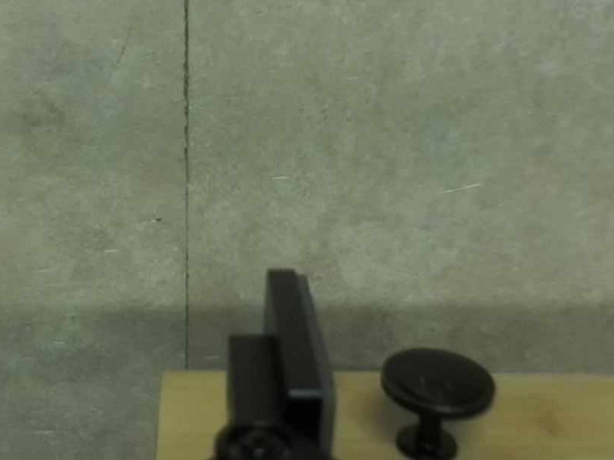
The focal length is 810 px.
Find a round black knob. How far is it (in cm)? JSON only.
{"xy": [438, 384], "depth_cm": 22.2}
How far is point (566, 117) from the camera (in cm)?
31.5
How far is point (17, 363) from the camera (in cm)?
37.4
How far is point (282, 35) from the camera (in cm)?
30.1
